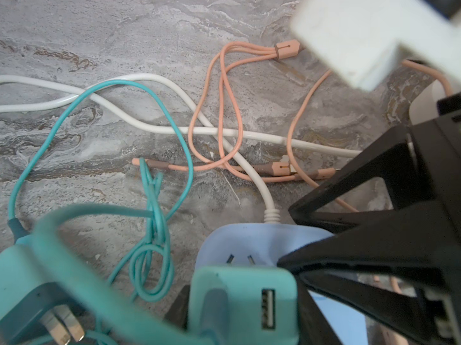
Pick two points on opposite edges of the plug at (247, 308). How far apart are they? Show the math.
Actual size ~ 3.9 cm
Edges: (188, 306), (297, 310)
Size in the image = sqrt((297 - 188)**2 + (310 - 306)**2) = 109 px
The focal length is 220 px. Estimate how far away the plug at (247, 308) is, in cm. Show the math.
Distance = focal length * actual size / size in the image = 220 * 3.9 / 109 = 7.9 cm
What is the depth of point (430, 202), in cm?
6.9
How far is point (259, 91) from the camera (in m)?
0.208
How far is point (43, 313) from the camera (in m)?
0.116
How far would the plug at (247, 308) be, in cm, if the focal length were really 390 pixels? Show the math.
Distance = focal length * actual size / size in the image = 390 * 3.9 / 109 = 14.0 cm
